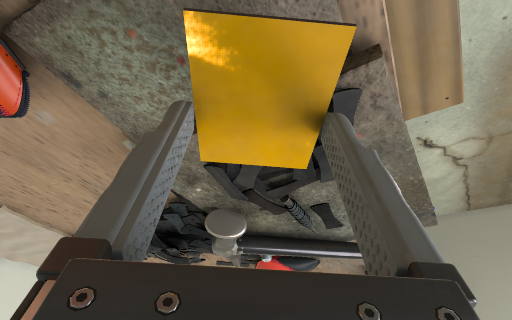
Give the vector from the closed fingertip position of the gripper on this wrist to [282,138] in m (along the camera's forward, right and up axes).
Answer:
(0.013, 0.014, -0.009)

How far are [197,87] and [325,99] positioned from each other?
2.54 inches

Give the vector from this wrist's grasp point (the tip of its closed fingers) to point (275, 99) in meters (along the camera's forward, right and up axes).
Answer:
(-0.010, 0.008, 0.010)

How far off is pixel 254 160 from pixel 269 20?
0.094 m

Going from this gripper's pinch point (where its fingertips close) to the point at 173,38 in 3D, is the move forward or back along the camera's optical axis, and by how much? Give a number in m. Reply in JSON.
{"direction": "forward", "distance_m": 0.038}

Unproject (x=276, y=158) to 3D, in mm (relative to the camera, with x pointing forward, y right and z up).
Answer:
(196, 13, 1)

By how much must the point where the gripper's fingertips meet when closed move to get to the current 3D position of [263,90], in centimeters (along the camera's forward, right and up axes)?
(-1.5, 0.2, 1.3)

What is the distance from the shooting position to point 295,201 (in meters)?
0.335

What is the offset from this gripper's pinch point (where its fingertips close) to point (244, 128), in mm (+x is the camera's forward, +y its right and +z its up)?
(8, -8, -3)

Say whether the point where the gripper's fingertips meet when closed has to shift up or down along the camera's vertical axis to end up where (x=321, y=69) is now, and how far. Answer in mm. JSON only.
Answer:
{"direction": "up", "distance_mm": 20}

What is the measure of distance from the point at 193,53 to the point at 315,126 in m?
0.076

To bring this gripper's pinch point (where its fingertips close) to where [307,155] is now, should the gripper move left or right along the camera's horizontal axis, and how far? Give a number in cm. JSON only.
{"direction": "right", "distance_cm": 3.1}

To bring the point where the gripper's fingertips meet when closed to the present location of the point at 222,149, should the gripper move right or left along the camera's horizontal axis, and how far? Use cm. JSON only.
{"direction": "left", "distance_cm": 2.3}

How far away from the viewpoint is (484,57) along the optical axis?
0.979 metres

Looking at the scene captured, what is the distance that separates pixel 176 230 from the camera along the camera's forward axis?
459mm

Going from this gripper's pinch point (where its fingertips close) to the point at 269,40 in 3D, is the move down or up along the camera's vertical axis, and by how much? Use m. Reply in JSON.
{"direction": "up", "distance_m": 0.030}

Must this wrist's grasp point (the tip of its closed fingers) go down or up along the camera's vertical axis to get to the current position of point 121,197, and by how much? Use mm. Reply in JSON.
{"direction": "down", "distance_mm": 33}

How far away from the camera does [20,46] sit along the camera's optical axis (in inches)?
8.38

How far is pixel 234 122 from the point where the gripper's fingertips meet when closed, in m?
0.014

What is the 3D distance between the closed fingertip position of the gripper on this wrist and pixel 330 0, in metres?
0.086
